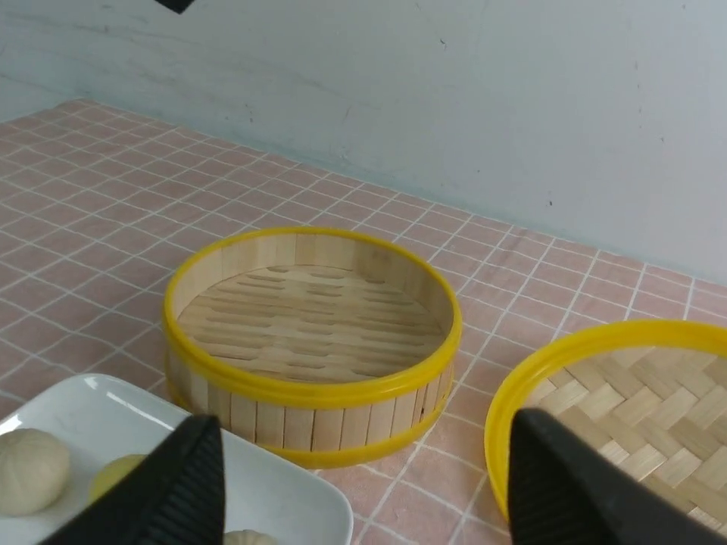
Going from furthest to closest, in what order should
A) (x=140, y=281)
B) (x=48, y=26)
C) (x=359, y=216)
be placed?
(x=48, y=26) → (x=359, y=216) → (x=140, y=281)

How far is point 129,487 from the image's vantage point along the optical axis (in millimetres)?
89

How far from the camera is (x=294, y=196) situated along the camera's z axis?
82.6cm

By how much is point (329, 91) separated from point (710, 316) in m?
0.491

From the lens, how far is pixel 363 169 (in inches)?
34.54

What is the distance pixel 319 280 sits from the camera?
2.015 feet

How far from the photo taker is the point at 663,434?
47.2 cm

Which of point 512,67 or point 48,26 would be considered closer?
point 512,67

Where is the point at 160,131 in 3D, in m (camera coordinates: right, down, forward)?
(-0.292, -0.203, 0.984)

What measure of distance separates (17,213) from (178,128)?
0.320 meters

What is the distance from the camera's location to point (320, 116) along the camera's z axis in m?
0.872

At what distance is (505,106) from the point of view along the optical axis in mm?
747

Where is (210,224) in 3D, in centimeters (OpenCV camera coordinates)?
(-16.7, -5.3, 74.8)

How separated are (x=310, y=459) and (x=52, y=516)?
0.160 metres

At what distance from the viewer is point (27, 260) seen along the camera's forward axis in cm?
65.7

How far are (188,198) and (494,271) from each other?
36.0cm

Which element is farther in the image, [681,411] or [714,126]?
[714,126]
